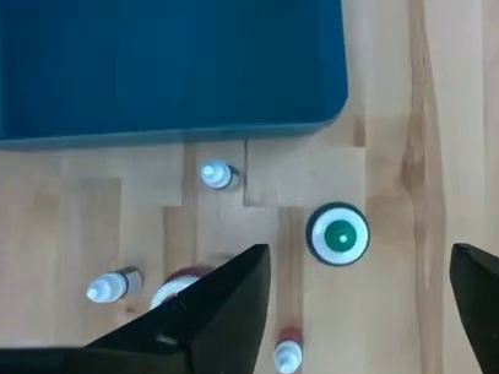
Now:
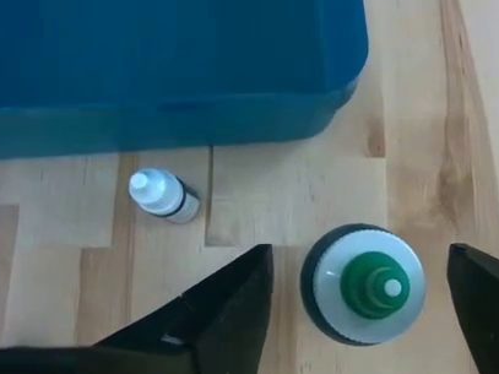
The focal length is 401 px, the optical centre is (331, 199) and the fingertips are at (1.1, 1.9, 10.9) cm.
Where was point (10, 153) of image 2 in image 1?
[110, 145]
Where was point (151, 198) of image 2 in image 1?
[213, 179]
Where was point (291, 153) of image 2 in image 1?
[300, 144]
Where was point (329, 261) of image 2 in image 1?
[321, 223]
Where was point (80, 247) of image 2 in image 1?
[162, 205]
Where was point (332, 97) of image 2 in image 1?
[326, 122]
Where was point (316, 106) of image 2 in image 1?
[315, 126]
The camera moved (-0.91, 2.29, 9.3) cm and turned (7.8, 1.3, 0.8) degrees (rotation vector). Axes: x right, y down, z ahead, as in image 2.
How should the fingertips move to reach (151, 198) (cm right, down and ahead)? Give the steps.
Same point in image 1: (213, 179)
Lens distortion: small
Without the rotation = (213, 179) rotated by (-7.8, -1.3, -0.8) degrees = (203, 235)
Shift in x = 203 - 151 = 52 px
Pixels from centre = 203 - 331 = -128 px
Depth = (focal length · move right - pixels from centre · move ahead) / shift = (401 · (-0.91) - (-128) · 9.3) / 52 = (-364.91 - (-1190.4)) / 52 = 825.49 / 52 = 15.9 cm
Right of the camera = (x - centre x) · depth / focal length = (151 - 331) · 15.9 / 401 = -7.1 cm
Down from the camera = (y - centre y) · depth / focal length = (198 - 199) · 15.9 / 401 = 0.0 cm
Offset = (right, down, depth) - fingertips = (-7.1, 0.0, 15.9) - (1.1, 1.9, 10.9) = (-8.2, -1.9, 5.0) cm
Between the fingers? no
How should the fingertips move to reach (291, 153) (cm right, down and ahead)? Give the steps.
Same point in image 1: (300, 144)
Lens distortion: small
Without the rotation = (300, 144) rotated by (-7.8, -1.3, -0.8) degrees = (291, 199)
Shift in y = 199 - 153 = 46 px
Pixels from centre = 199 - 199 = 0 px
Depth = (focal length · move down - pixels from centre · move ahead) / shift = (401 · 2.29 - 0 · 9.3) / 46 = (918.29 - 0) / 46 = 918.29 / 46 = 20.0 cm
Right of the camera = (x - centre x) · depth / focal length = (291 - 331) · 20.0 / 401 = -2.0 cm
Down from the camera = (y - centre y) · depth / focal length = (153 - 199) · 20.0 / 401 = -2.3 cm
Offset = (right, down, depth) - fingertips = (-2.0, -2.3, 20.0) - (1.1, 1.9, 10.9) = (-3.1, -4.2, 9.1) cm
Between the fingers? no
